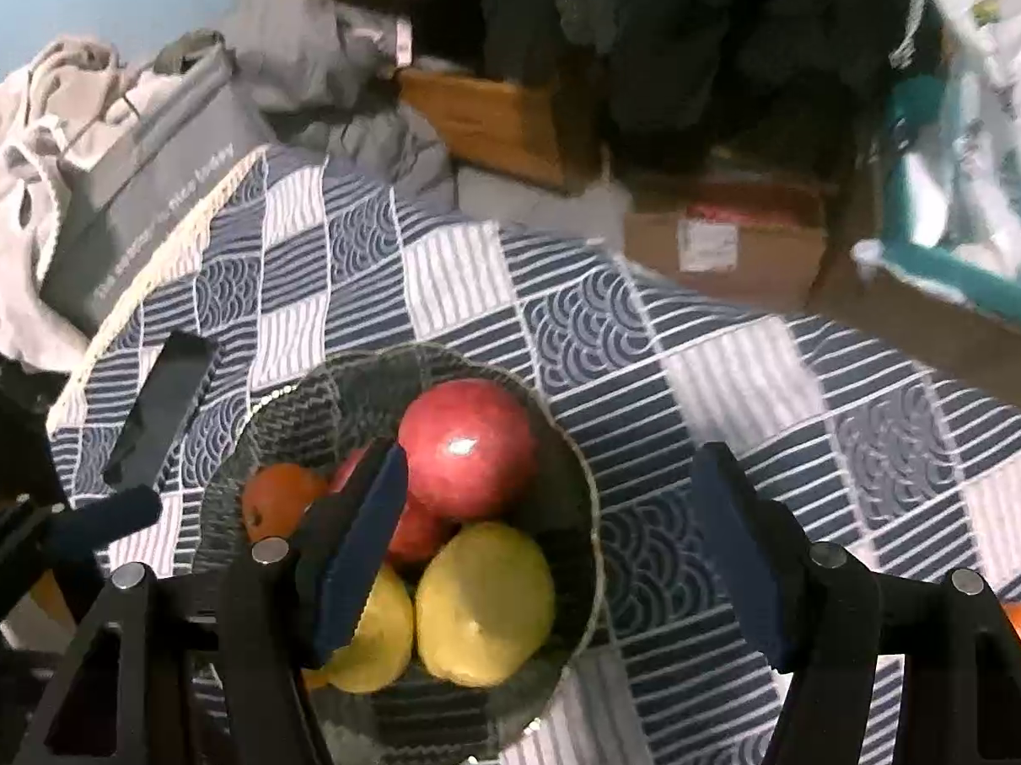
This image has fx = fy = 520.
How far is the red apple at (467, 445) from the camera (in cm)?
24.3
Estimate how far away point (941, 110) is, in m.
0.354
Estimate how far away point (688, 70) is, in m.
0.436
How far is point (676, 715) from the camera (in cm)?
18.4
